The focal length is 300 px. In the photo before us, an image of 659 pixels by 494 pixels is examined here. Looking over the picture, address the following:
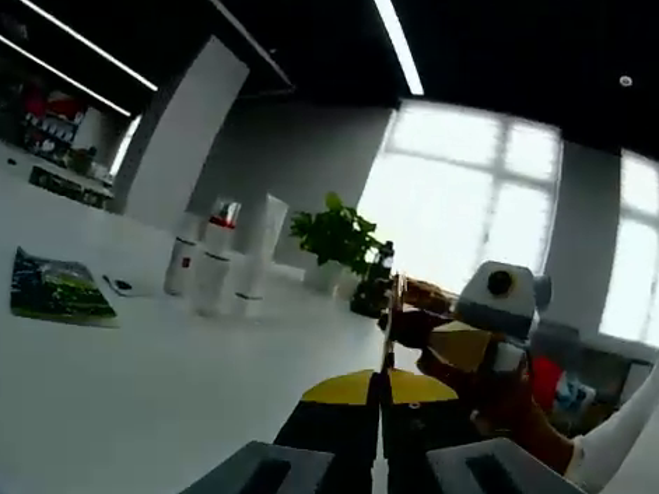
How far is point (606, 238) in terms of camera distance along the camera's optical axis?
1.628m

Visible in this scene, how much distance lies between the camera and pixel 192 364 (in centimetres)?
23.7

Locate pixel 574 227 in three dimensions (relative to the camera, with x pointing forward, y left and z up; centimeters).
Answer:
(179.2, -196.0, 14.2)

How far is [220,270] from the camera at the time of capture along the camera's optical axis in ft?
1.242

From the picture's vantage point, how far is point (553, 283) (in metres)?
1.816

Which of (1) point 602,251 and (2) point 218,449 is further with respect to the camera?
(1) point 602,251

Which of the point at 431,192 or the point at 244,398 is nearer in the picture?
the point at 244,398

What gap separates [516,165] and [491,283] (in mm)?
2485

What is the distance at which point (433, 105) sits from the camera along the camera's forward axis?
8.476ft

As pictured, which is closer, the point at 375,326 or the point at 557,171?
the point at 375,326

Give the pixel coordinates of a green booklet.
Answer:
[55, 286]

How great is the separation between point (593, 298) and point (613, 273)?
289mm

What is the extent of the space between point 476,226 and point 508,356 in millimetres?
2307

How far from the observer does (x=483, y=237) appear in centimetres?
216.2

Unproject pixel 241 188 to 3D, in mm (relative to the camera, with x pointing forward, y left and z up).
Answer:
(3385, 1063, 683)

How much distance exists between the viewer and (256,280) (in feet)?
1.454

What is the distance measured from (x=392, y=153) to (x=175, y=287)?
2.601m

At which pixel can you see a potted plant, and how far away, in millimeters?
[337,240], 1086 millimeters

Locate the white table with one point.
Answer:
(79,400)

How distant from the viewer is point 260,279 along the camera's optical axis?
17.83 inches
